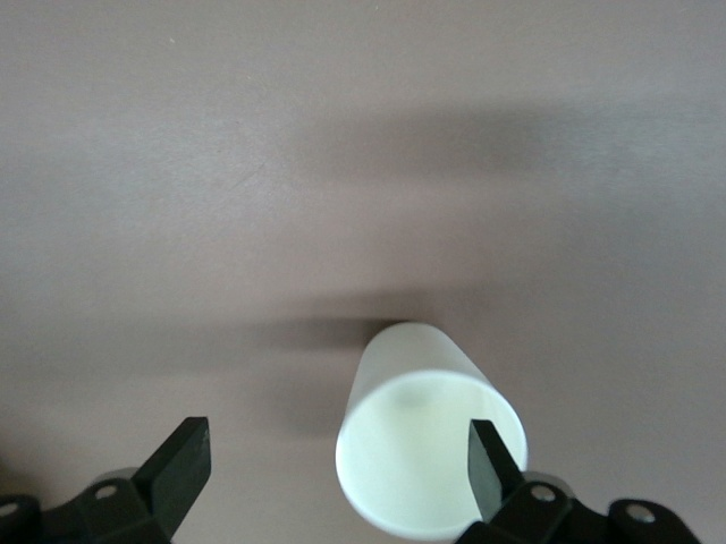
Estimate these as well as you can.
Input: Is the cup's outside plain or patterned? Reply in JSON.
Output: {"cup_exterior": "plain"}
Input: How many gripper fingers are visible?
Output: Two gripper fingers are visible.
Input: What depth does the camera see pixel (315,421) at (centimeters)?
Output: 26.1 centimeters
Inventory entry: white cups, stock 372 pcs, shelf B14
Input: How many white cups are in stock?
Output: 372 pcs
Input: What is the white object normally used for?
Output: It is normally used for holding drinks.
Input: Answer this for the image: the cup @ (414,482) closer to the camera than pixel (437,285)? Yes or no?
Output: Yes
